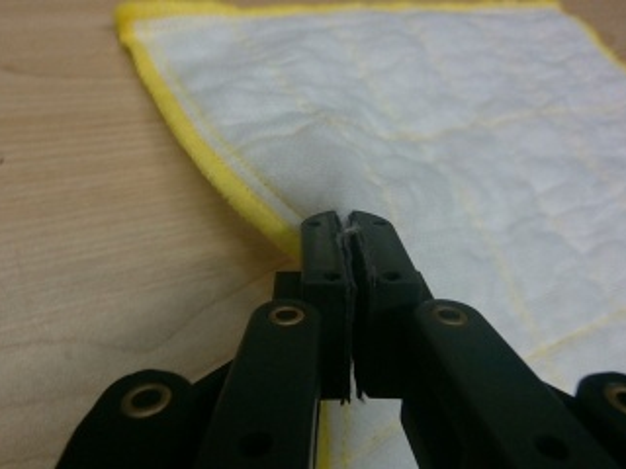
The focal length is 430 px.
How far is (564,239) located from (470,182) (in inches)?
1.75

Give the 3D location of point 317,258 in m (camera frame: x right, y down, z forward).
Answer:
(0.001, 0.005, 0.090)

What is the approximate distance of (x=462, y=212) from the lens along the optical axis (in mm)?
168

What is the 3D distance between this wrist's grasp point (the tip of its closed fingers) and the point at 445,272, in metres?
0.053

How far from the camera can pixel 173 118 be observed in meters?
0.148

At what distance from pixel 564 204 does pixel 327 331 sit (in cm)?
15.3

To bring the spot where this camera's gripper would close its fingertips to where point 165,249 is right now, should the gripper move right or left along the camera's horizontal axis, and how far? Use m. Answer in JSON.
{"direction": "left", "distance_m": 0.051}

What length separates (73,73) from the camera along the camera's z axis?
0.150m

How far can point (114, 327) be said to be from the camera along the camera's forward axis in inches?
4.40

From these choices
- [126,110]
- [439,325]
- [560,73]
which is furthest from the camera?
[560,73]

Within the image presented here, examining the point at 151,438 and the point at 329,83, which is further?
the point at 329,83

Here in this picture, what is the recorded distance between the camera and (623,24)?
30.4cm

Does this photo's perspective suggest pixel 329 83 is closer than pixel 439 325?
No

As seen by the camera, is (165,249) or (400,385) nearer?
(400,385)

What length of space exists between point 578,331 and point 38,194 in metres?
0.185

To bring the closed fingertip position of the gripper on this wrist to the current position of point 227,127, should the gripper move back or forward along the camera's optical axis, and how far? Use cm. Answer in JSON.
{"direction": "forward", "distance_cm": 3.5}

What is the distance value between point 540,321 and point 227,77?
0.488 feet

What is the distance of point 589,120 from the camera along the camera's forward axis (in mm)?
227

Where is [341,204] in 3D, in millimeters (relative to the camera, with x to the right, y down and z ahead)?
(9, -10, 140)

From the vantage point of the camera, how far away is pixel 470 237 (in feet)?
0.532

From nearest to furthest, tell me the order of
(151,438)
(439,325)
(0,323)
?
(151,438) → (439,325) → (0,323)

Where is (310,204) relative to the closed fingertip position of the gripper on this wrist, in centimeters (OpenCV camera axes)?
(-0.8, -1.7, 2.1)

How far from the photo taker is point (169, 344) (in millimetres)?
113

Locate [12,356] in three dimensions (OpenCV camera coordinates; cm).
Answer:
(-7.4, 3.0, 10.2)

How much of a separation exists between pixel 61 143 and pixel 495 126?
0.596 ft

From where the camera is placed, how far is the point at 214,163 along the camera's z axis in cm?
13.4

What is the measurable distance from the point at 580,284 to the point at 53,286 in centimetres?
18.1
